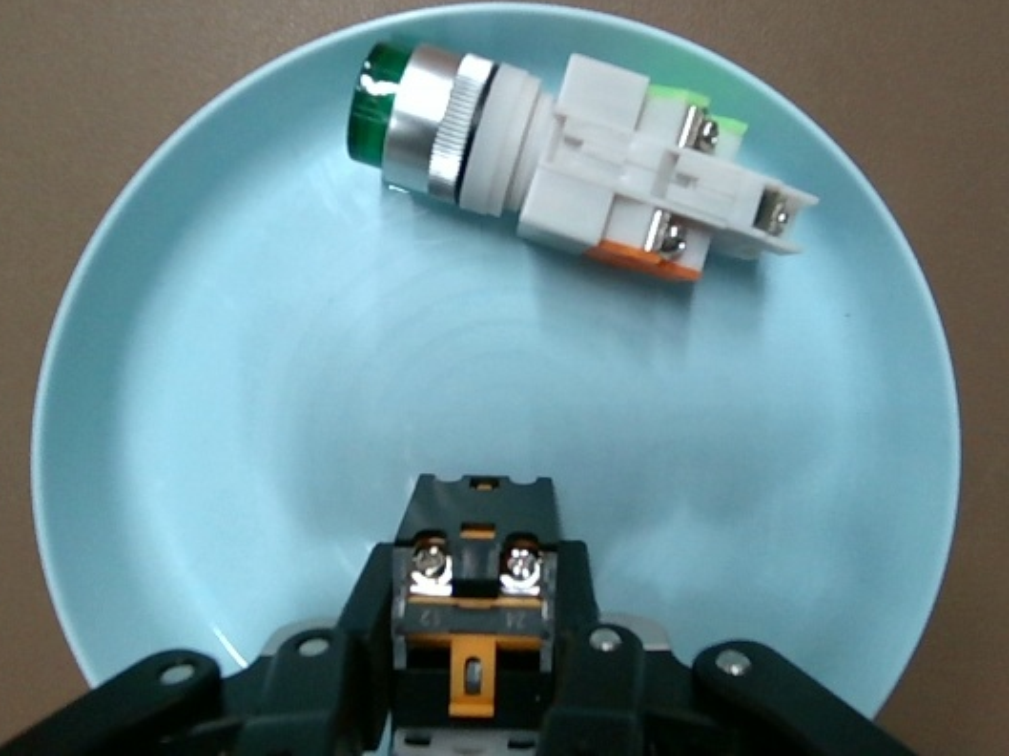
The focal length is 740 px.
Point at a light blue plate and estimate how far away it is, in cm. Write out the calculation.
Pixel: (254, 394)
Endpoints: (52, 332), (951, 371)
Span in the image = √((951 - 52)² + (371 - 332)²) = 900 px
Physical span ≈ 17.9 cm
Depth = focal length × physical span / span in the image = 740 × 17.9 / 900 = 14.7 cm
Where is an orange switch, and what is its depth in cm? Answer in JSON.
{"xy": [475, 575], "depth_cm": 12.8}
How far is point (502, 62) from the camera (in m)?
0.147
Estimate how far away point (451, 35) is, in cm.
14.3
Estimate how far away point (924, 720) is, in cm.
17.2
